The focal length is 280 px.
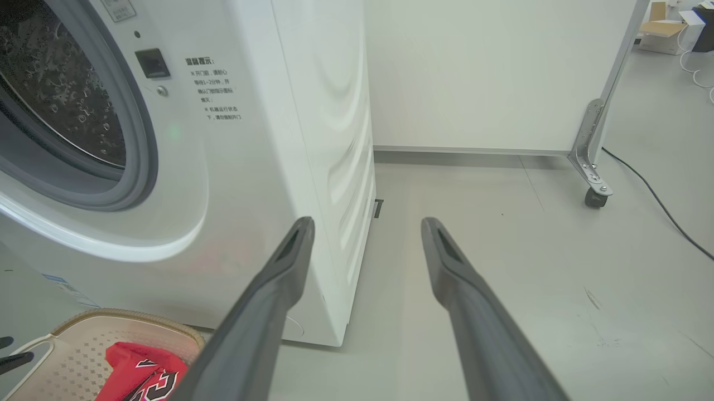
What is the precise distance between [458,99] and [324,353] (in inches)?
28.40

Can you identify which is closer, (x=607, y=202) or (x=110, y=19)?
(x=110, y=19)

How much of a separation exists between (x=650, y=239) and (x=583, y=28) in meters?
0.52

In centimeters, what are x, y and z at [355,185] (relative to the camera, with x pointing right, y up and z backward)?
(0.4, 6.6, -52.5)

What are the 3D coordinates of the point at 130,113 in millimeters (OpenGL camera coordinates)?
(-204, 97, -246)

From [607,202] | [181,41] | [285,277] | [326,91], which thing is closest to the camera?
[285,277]

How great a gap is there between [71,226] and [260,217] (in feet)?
1.12

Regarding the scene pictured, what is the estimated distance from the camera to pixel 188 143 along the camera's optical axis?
0.844ft

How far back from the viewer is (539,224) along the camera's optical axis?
68.3cm

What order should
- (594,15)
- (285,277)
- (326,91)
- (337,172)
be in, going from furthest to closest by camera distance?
1. (594,15)
2. (337,172)
3. (326,91)
4. (285,277)

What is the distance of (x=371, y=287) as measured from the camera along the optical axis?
0.59m

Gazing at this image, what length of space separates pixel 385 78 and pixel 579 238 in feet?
2.11

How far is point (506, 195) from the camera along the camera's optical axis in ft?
2.56

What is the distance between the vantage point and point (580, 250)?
1.996 ft

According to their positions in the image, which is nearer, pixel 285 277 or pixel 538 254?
pixel 285 277

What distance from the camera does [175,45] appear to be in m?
0.18

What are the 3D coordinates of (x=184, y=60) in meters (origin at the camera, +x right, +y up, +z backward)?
(-0.118, 0.112, -0.189)

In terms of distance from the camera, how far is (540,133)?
76.9 centimetres

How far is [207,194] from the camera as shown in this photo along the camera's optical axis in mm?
274

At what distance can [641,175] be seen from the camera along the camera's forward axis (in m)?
0.78

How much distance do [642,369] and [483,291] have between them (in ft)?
1.95

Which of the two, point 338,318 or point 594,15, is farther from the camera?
point 594,15

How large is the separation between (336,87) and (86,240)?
438mm
